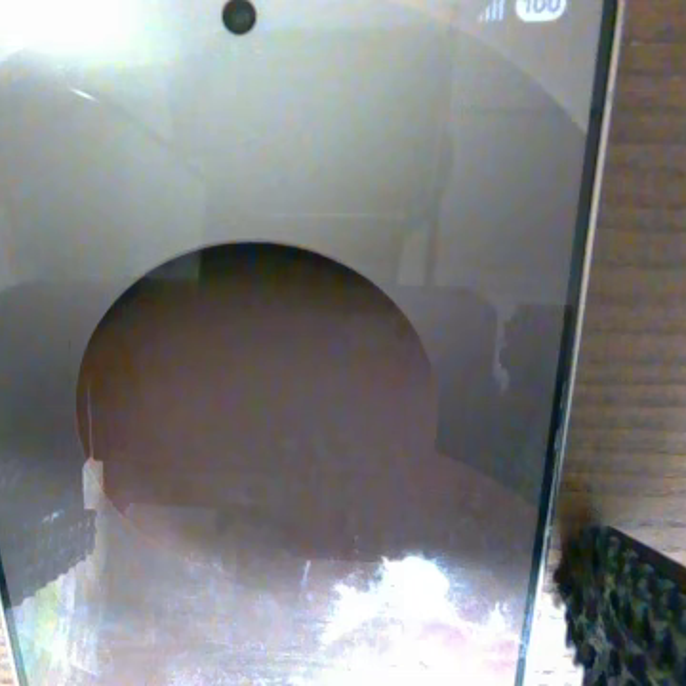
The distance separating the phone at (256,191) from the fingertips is 57 millimeters.
